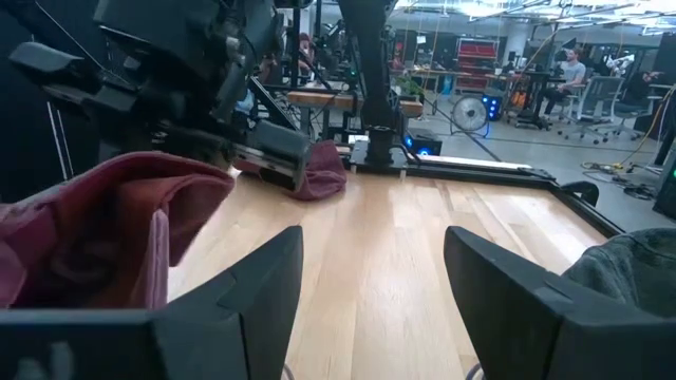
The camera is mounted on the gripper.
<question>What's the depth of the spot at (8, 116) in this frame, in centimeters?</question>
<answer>211.8 cm</answer>
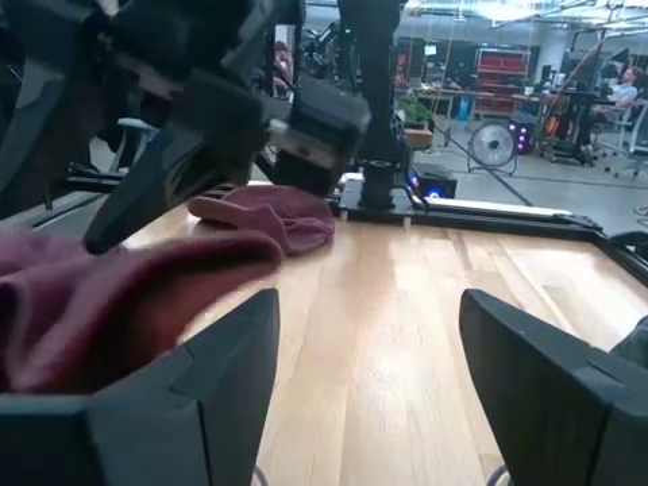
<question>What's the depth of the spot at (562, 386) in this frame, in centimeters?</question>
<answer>6.6 cm</answer>
